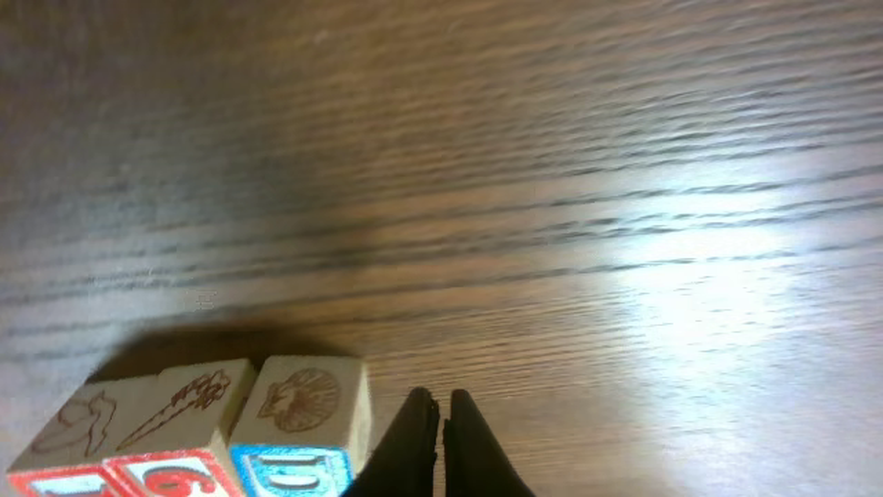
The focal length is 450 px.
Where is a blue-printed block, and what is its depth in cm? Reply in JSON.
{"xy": [305, 471], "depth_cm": 11.4}
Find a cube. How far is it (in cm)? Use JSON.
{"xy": [301, 434], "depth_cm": 11.3}
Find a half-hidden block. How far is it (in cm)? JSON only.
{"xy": [170, 461], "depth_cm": 11.2}
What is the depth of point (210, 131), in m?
0.100
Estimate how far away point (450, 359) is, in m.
0.136
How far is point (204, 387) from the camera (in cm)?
12.6
